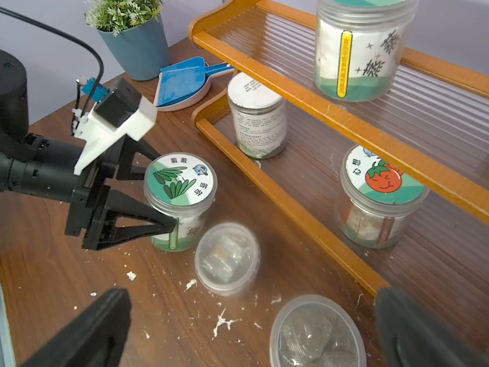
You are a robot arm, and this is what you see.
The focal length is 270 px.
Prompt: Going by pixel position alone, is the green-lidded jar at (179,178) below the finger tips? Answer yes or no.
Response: no

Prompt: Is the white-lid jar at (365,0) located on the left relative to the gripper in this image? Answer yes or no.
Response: no

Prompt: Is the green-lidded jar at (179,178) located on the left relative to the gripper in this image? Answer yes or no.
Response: yes

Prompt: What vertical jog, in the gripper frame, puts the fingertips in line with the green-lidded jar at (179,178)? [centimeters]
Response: down 8.5 cm

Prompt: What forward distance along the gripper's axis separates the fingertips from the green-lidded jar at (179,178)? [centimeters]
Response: ~21.0 cm

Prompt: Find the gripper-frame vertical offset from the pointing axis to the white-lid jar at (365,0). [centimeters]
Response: up 9.1 cm

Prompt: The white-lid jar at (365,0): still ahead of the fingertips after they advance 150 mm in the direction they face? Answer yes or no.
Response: yes

